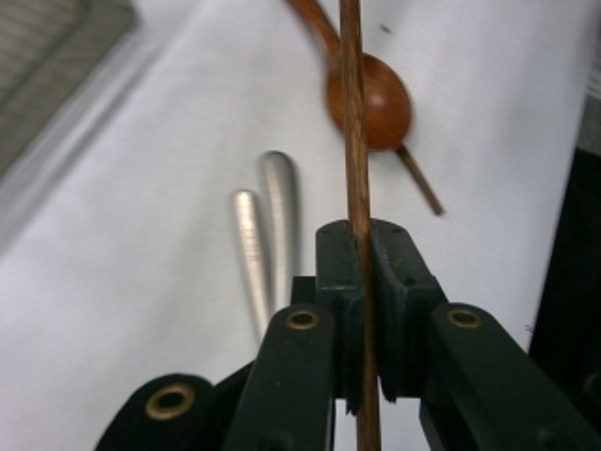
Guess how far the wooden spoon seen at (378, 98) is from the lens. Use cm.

20.7 cm.

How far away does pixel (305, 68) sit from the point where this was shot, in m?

0.239 m.

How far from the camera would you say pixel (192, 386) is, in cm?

5.9 cm.

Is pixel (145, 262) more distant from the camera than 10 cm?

Yes.

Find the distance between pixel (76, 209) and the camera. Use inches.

7.9 in.

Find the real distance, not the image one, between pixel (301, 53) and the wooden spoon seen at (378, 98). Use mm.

64 mm.

